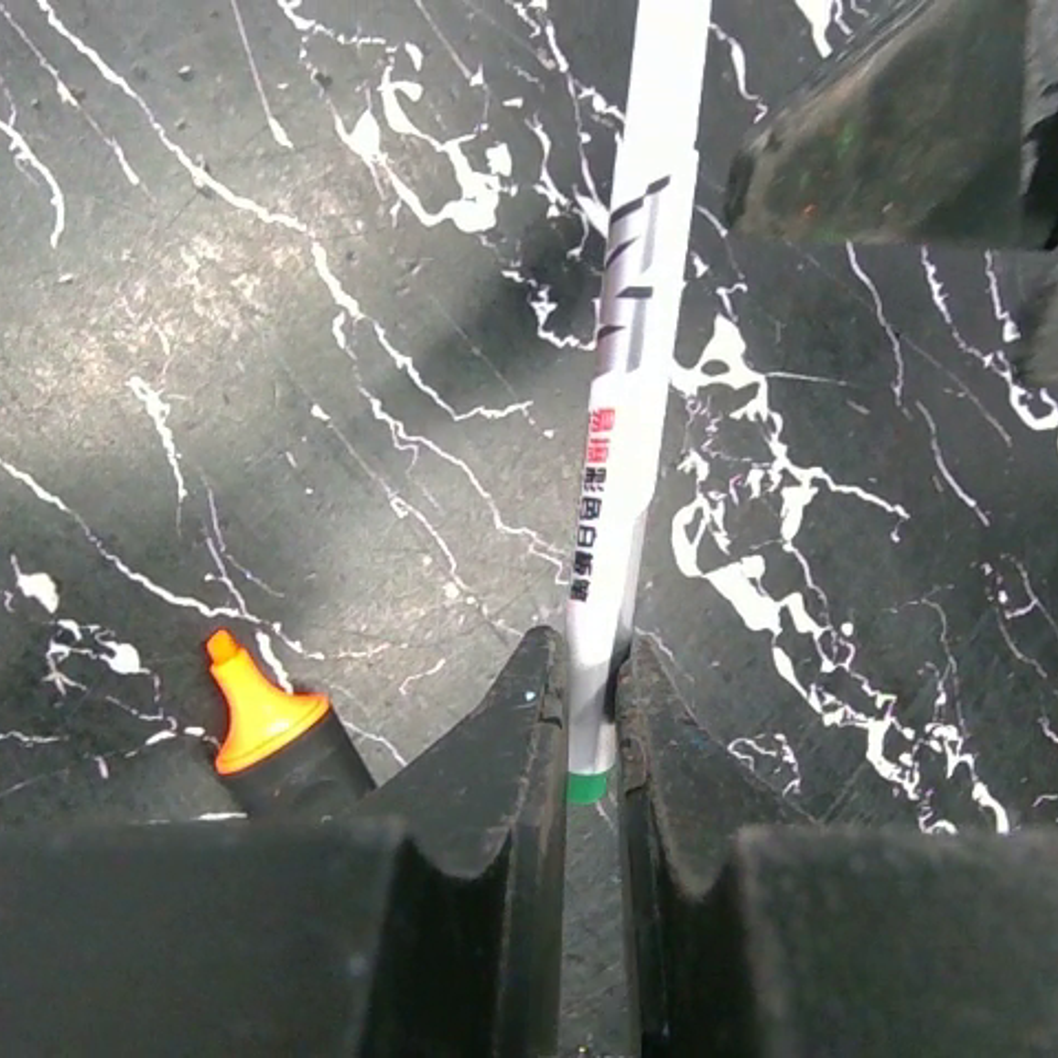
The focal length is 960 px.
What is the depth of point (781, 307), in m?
0.28
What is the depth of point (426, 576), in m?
0.24
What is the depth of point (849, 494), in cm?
30.1
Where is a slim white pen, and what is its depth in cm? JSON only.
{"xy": [653, 177], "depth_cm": 11.3}
